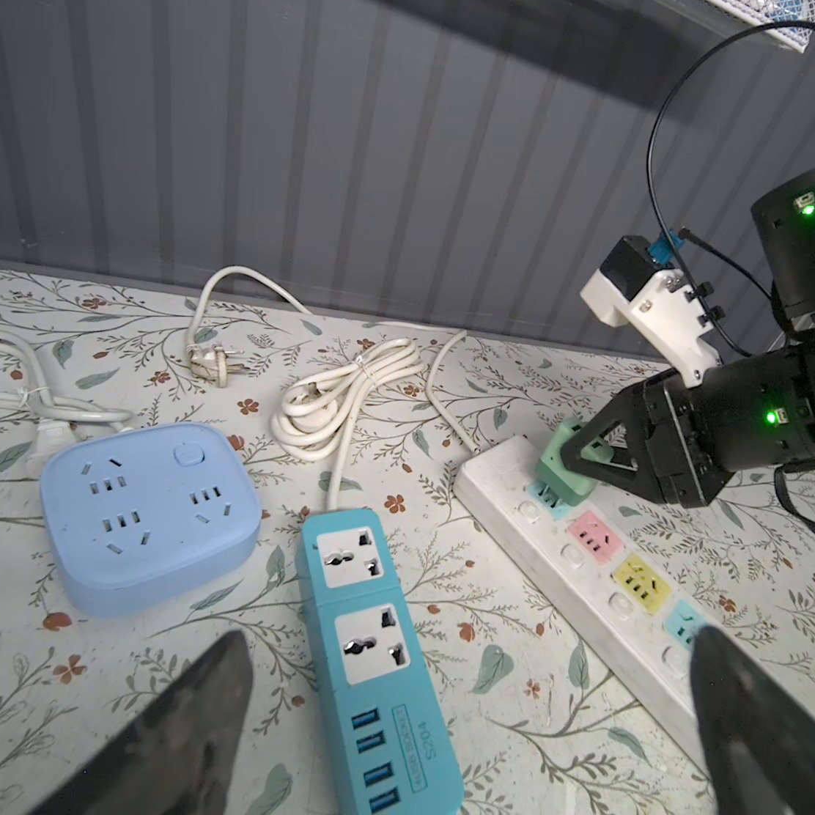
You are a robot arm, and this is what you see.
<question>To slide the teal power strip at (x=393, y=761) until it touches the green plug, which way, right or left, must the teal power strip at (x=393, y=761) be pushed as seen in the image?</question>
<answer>right</answer>
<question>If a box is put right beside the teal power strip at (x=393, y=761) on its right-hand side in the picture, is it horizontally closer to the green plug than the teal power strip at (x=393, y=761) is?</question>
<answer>yes</answer>
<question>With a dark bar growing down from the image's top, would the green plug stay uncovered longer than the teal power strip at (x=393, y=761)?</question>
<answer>no</answer>
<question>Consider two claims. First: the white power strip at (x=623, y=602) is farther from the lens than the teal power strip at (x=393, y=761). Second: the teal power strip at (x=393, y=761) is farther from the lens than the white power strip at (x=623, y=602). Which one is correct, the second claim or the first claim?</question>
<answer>the first claim</answer>
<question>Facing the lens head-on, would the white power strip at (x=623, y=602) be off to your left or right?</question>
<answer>left</answer>
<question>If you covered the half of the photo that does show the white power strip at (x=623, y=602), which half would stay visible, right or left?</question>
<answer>left</answer>
